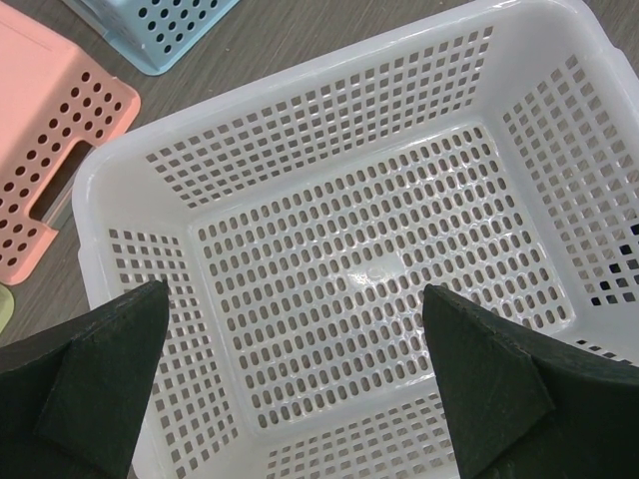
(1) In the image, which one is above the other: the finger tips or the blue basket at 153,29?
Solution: The blue basket at 153,29
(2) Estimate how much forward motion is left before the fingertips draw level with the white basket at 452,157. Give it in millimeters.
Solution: 203 mm
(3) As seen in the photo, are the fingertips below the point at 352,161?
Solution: Yes
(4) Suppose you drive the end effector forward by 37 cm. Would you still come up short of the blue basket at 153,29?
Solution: No
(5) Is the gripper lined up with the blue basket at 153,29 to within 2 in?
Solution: No
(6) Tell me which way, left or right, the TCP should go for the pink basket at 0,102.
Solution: Left
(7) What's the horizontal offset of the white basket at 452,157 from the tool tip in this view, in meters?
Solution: Right by 0.129 m
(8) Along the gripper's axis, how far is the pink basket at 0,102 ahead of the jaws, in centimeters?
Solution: 19.7 cm
